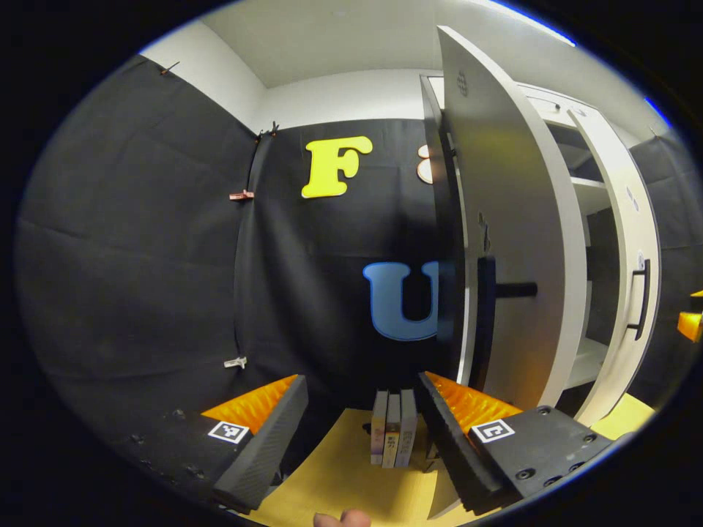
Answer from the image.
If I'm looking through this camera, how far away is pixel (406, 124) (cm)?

It's about 82.7 cm away.

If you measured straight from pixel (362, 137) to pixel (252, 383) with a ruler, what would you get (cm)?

About 124.7 cm apart.

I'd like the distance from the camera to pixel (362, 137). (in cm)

I'd say 85.6 cm.

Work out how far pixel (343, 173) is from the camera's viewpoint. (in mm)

Depth: 855 mm.

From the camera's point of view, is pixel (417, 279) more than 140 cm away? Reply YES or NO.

NO

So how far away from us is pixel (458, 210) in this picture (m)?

Approximately 0.319 m.

